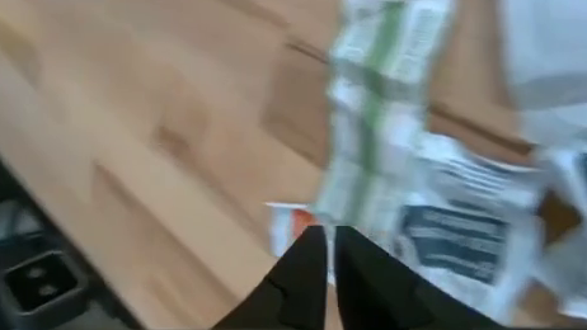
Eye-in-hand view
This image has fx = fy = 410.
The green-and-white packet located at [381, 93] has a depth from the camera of 12.6 cm.
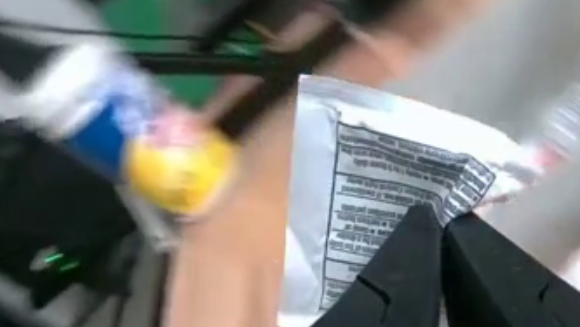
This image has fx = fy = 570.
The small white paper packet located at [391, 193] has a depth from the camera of 11.0 cm.
